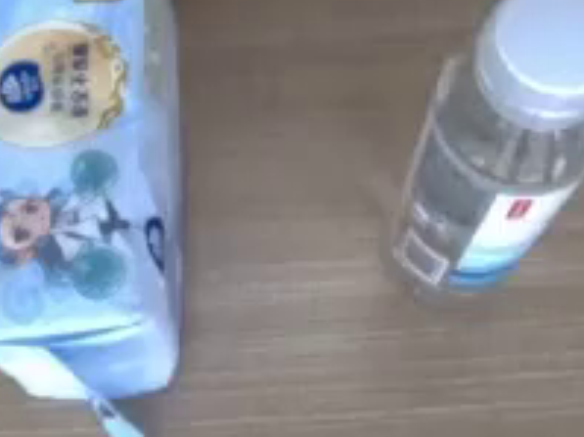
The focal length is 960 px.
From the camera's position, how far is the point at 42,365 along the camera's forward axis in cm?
37.3

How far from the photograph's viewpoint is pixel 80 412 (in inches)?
16.89

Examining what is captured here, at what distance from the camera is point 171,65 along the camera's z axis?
461mm

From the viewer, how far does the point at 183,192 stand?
0.466m
